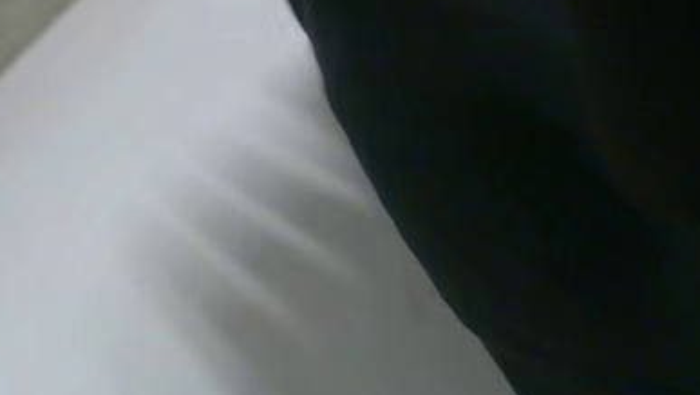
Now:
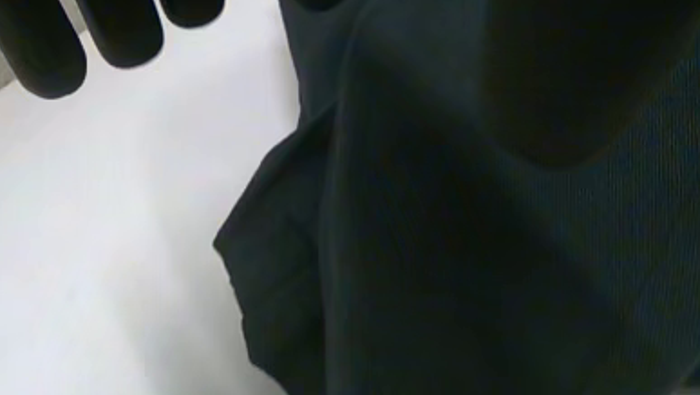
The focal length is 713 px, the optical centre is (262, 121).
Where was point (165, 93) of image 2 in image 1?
[129, 92]
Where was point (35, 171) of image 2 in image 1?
[4, 201]
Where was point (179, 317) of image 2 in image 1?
[195, 331]
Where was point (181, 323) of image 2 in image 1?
[199, 337]
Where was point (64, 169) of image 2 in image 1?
[35, 193]
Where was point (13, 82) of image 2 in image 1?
out of view
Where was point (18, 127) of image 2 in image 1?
out of view
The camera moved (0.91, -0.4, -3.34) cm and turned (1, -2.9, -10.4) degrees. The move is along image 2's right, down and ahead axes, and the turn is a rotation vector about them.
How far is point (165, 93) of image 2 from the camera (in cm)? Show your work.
Match in image 1: (129, 92)
Lens distortion: small
With the camera's turn undone = (129, 92) rotated by (-1, 2.9, 10.4) degrees = (172, 84)
Disparity in y = 84 - 93 = -9 px, too small to triangulate
Estimated depth ≈ 47.4 cm
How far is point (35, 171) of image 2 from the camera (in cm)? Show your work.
Match in image 1: (4, 201)
Lens distortion: small
With the camera's turn undone = (4, 201) rotated by (-1, 2.9, 10.4) degrees = (32, 168)
Disparity in x = 32 - 35 = -3 px, too small to triangulate
Estimated depth ≈ 47.9 cm
